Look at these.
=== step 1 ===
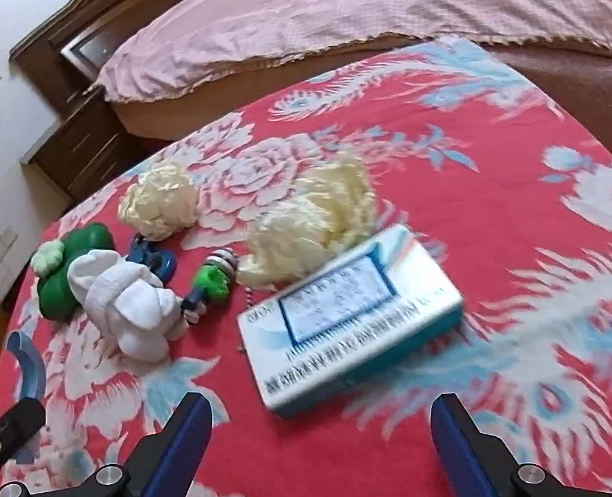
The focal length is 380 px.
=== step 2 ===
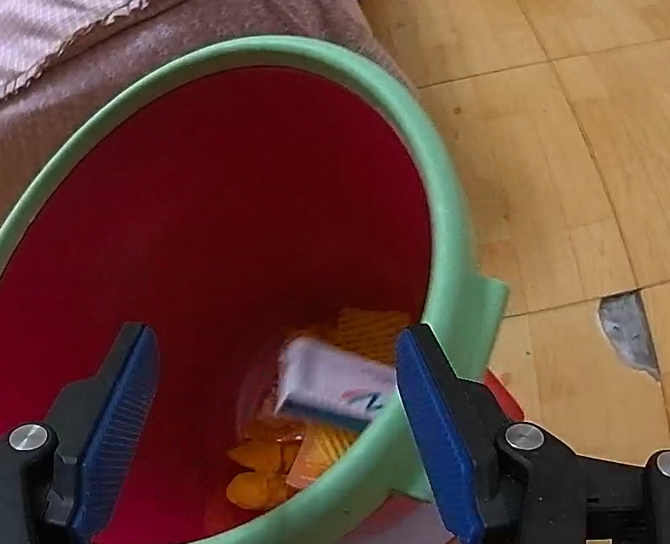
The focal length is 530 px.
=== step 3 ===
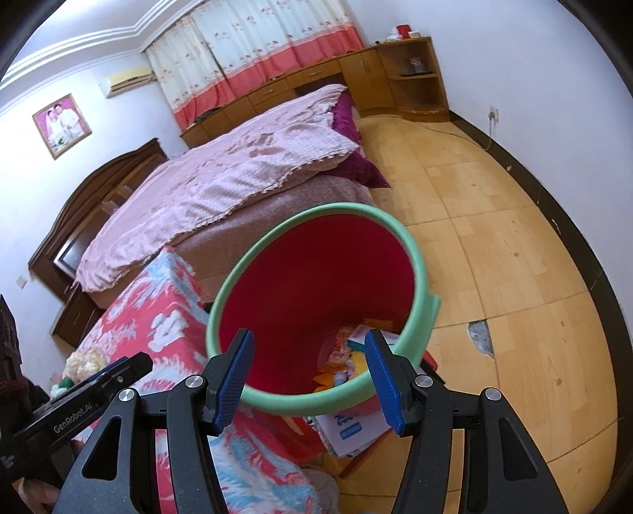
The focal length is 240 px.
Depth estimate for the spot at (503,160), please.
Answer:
It's about 95.4 centimeters away.
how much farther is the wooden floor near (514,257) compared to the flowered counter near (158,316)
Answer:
37.8 centimeters more distance.
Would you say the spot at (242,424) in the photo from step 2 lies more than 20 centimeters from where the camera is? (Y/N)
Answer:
Y
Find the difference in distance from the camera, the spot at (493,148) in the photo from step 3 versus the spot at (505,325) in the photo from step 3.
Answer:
47.3 centimeters behind.
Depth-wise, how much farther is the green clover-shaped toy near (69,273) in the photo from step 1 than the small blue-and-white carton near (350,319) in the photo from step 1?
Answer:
That's about 5.3 centimeters.
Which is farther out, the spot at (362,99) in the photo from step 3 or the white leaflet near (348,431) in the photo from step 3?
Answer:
My answer is the spot at (362,99) in the photo from step 3.
